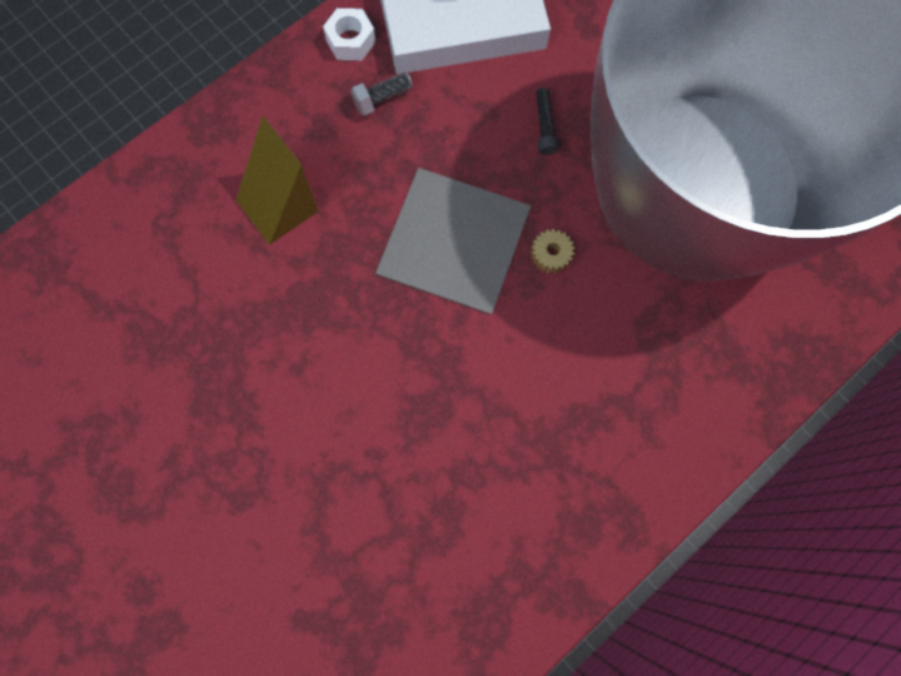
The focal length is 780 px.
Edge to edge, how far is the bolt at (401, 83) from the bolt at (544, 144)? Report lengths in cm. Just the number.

10.9

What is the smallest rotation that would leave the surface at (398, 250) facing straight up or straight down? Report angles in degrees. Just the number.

0

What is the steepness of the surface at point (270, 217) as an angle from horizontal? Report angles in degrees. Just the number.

60

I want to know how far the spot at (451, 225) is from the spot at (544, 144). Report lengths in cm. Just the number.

10.7

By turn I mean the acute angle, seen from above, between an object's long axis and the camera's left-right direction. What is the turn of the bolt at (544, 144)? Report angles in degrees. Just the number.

86

